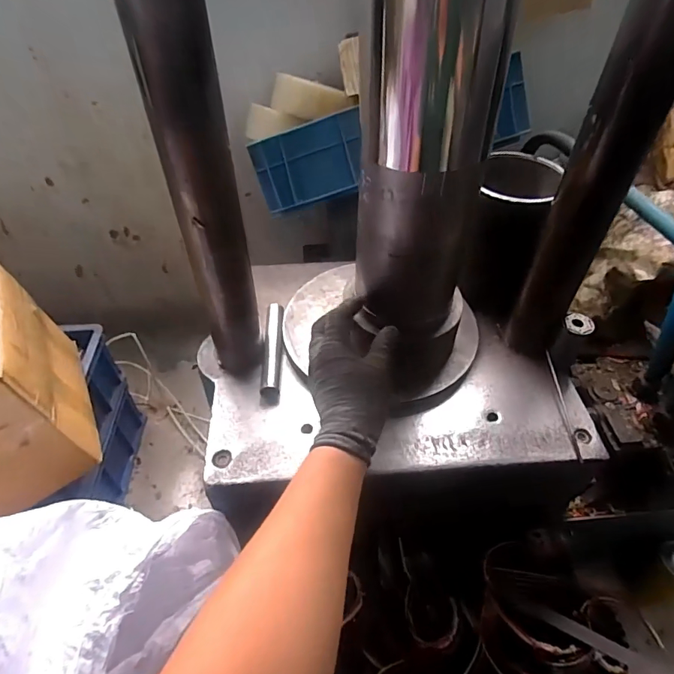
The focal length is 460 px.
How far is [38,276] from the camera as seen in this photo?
3.929 ft

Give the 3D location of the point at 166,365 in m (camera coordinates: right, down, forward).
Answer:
(-0.454, 0.077, 1.222)

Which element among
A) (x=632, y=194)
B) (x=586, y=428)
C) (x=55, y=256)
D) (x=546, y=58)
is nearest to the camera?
(x=586, y=428)

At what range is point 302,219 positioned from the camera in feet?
3.85

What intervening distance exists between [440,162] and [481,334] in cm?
30.2

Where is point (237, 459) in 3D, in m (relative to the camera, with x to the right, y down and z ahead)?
(-0.113, 0.139, 0.521)

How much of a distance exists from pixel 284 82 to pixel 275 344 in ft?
1.66

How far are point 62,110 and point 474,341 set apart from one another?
0.92 meters

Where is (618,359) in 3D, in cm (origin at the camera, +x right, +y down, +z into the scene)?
(45.5, 3.6, 74.2)

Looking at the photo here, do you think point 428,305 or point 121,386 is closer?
point 428,305

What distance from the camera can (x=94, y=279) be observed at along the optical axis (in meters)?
1.21

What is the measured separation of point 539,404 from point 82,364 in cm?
75.7

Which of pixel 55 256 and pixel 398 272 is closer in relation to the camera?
pixel 398 272

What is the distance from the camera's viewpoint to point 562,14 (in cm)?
69.4

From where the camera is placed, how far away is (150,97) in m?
0.37

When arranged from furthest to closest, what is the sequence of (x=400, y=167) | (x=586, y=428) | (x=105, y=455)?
(x=105, y=455)
(x=586, y=428)
(x=400, y=167)

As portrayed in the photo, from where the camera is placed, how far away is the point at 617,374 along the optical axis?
28.31 inches

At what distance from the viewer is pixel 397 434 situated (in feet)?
1.78

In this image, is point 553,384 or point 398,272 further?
point 553,384

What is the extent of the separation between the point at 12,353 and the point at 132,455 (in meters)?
0.49

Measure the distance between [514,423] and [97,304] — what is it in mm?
1110

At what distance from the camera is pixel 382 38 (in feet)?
1.15

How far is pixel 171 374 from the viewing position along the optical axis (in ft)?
3.94
